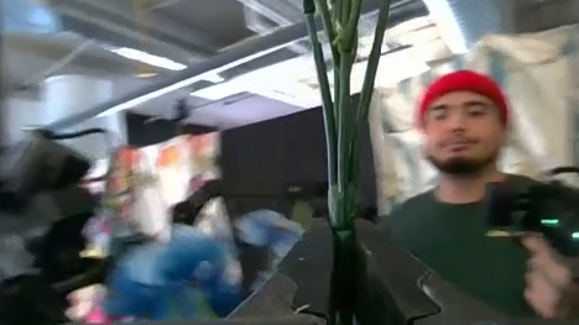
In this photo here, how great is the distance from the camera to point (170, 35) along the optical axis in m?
3.710

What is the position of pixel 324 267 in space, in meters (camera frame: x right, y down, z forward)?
(0.007, 0.020, 0.075)

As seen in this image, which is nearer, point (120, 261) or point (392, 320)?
point (392, 320)

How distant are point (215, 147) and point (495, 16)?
2157mm

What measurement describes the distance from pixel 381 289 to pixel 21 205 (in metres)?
0.449

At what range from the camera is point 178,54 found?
3.753 metres

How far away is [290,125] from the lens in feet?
7.854

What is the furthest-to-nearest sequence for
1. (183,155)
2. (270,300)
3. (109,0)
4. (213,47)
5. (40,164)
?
1. (213,47)
2. (109,0)
3. (183,155)
4. (40,164)
5. (270,300)

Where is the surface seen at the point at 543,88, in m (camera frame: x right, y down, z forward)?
(1.132, -0.331, 1.732)

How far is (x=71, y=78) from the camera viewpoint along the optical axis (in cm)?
412.6

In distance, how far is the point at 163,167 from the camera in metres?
2.712

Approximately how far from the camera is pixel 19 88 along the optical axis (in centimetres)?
405.6

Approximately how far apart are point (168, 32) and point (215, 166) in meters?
1.775

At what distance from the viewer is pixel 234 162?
2504 mm

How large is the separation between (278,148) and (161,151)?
884 mm

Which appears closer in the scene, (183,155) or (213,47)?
(183,155)

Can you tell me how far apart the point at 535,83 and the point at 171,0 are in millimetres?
2743

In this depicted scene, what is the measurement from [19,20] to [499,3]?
11.395 ft

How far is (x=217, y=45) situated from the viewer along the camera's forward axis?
3.922 m

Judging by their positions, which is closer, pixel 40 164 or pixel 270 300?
pixel 270 300

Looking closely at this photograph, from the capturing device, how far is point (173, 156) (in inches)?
106.22

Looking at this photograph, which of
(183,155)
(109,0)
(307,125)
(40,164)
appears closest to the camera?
(40,164)

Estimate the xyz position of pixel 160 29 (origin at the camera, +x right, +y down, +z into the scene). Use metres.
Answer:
(-1.156, -1.196, 3.650)
